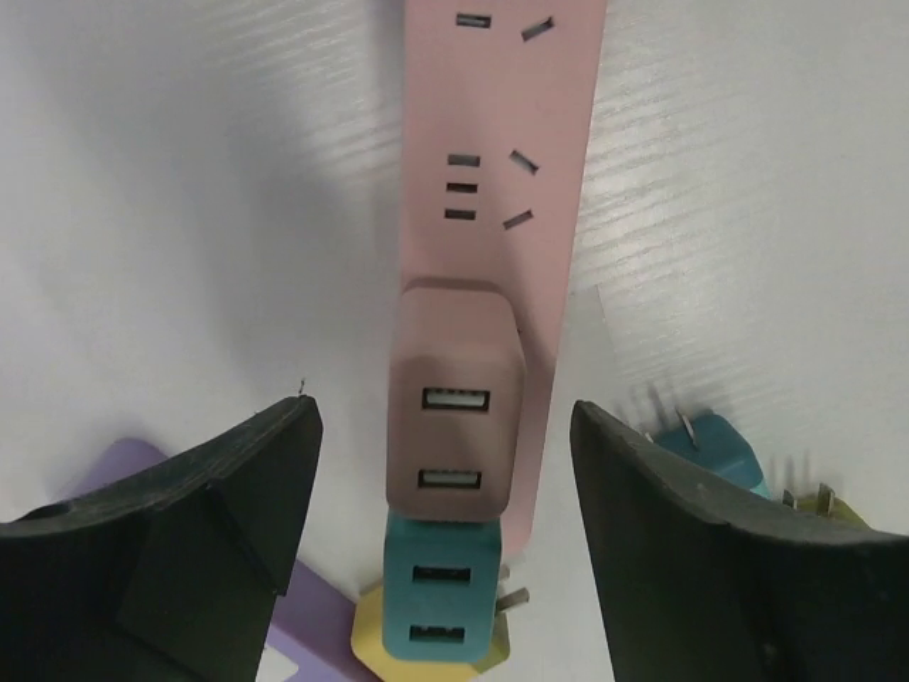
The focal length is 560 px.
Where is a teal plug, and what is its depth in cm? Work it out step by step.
Position in the image: (441, 564)
Edges: (384, 584), (496, 594)
Size in the image = √((496 − 384)² + (594 − 584)²) = 112 px
Physical size ≈ 2.4 cm
Distance from the camera = focal length × physical size / size in the image = 560 × 2.4 / 112 = 12.0 cm
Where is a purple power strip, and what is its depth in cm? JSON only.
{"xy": [310, 628], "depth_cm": 19.2}
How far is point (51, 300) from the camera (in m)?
0.164
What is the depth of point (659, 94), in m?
0.152
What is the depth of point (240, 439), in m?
0.107
